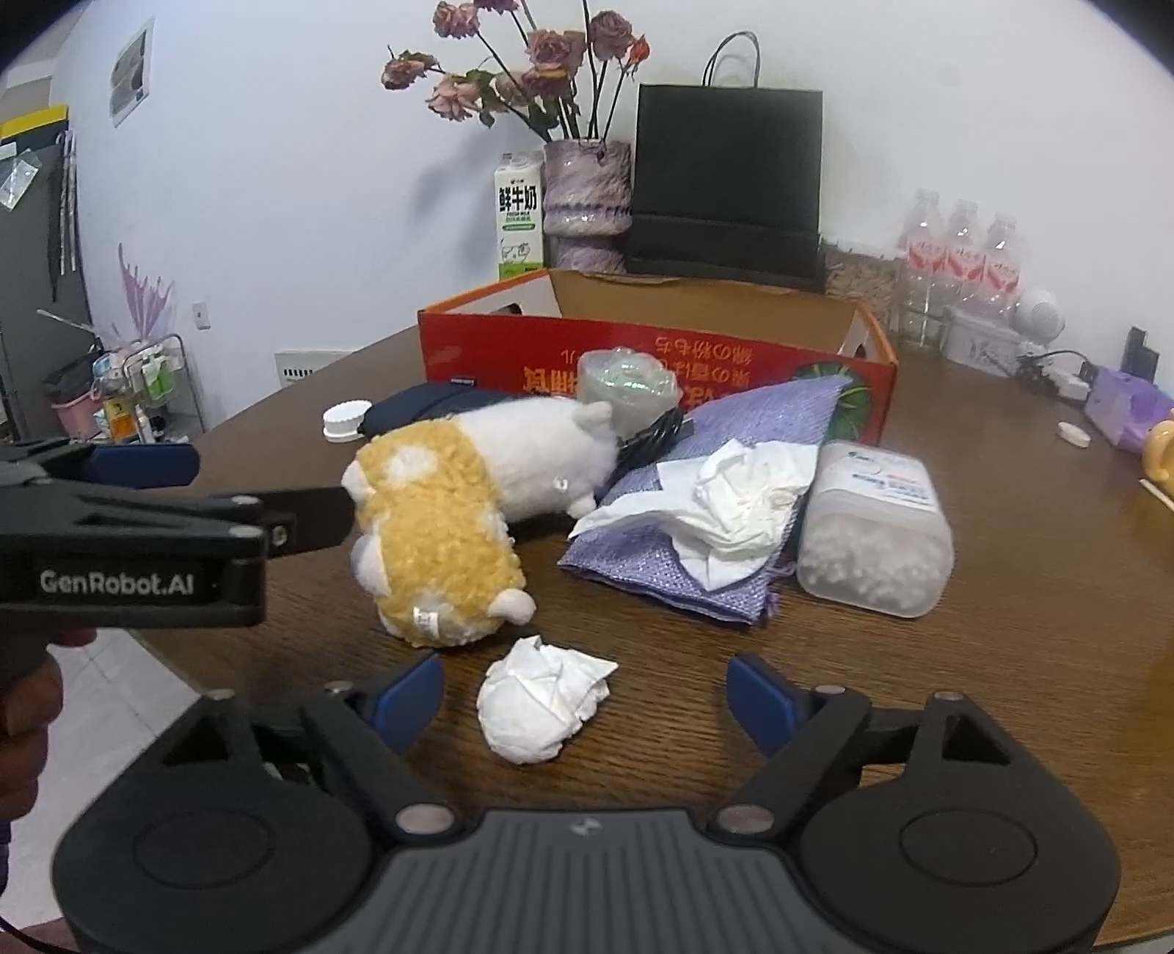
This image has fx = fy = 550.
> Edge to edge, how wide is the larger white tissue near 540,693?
3.5 centimetres
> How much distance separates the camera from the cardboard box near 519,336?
35.5 centimetres
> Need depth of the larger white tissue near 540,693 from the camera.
16.0 centimetres
